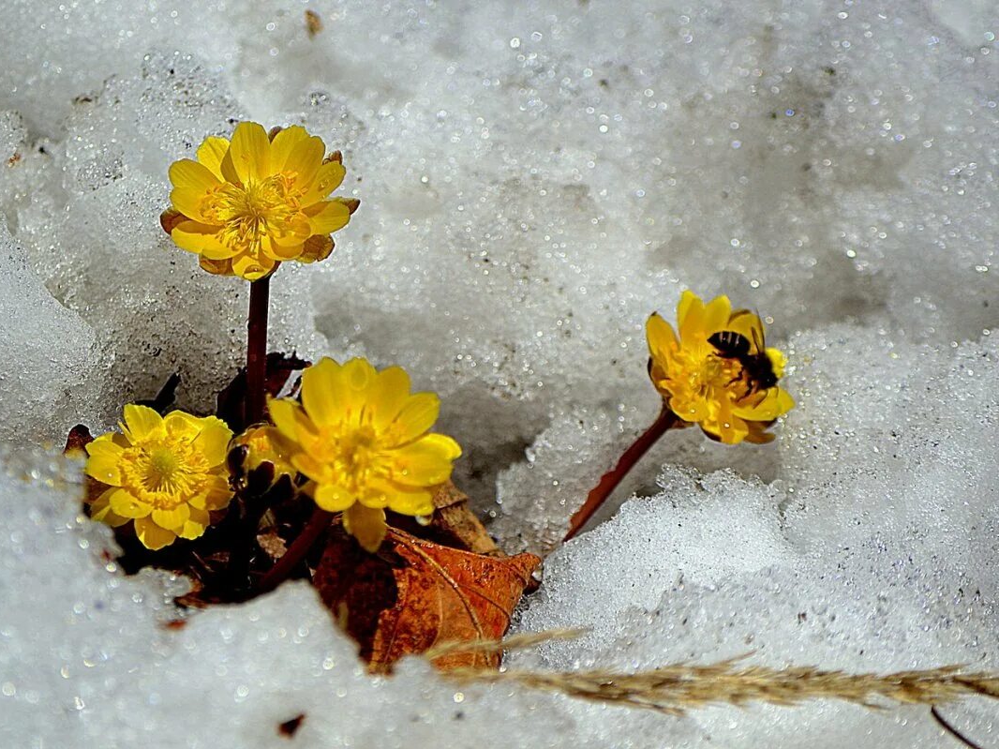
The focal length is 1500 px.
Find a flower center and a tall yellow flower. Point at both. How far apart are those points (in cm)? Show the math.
Flower center: pixel (255, 210), depth ≈ 24.6 cm
Tall yellow flower: pixel (364, 443), depth ≈ 22.7 cm
Difference in the image plane ≈ 4.2 cm
Depth difference = 24.6 - 22.7 = 1.9 cm
Total distance = √(difference in the image plane² + depth difference²) = √(4.2² + 1.9²) = 4.6 cm
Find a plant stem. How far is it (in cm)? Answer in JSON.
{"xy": [256, 350], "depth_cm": 25.7}
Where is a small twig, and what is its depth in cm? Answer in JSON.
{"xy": [505, 642], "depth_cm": 23.5}
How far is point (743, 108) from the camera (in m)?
0.343
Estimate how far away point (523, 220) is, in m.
0.322
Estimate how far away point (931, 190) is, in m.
0.332
